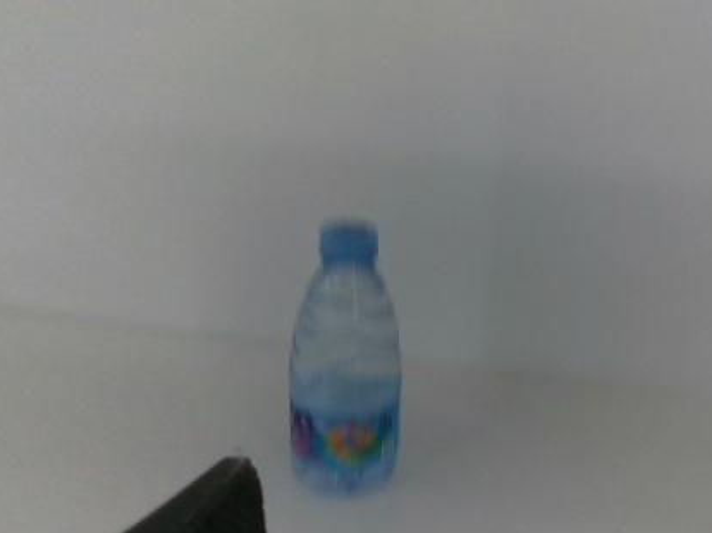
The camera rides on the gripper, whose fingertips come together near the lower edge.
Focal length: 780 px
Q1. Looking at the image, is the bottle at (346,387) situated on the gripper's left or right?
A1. Easy: left.

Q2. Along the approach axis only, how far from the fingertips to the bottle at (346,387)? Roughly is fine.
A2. 12 inches from the fingertips.

